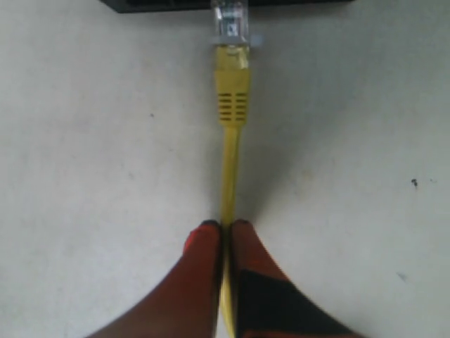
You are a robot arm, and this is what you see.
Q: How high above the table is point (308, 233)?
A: It's 0.0 centimetres up.
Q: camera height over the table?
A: The camera is at 12.8 centimetres.
